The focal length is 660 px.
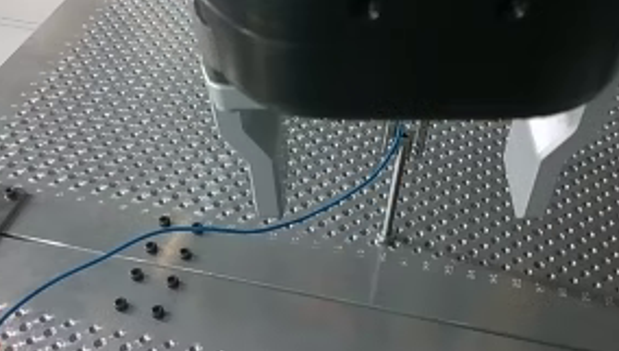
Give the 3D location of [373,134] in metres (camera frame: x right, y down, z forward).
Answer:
(0.069, -0.044, 0.706)

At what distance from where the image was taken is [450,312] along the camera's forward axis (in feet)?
1.796

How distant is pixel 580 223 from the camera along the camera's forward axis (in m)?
0.625

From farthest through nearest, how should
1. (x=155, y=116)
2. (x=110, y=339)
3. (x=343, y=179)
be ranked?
(x=155, y=116)
(x=343, y=179)
(x=110, y=339)

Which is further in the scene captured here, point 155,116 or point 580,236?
point 155,116

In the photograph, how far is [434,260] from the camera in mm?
586

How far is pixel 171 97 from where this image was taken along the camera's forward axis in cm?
73.4

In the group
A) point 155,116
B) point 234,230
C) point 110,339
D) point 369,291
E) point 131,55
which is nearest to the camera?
point 110,339

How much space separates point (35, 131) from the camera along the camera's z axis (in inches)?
26.87

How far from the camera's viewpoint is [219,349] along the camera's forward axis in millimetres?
516

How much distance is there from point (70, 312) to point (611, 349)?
1.422ft

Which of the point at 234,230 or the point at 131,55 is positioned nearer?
the point at 234,230

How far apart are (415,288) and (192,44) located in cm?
42.1

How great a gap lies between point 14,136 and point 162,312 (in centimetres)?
26.8

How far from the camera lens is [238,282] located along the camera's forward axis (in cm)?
56.2

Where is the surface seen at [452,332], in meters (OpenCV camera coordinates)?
(0.116, 0.128, 0.534)

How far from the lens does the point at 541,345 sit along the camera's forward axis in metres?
0.528

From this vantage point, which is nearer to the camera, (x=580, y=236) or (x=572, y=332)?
(x=572, y=332)

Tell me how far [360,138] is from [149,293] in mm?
273

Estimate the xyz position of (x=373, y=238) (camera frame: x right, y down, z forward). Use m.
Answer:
(0.059, 0.058, 0.601)

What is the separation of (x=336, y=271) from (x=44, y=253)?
246 millimetres

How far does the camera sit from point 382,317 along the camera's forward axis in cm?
54.2

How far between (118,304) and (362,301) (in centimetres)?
19.7
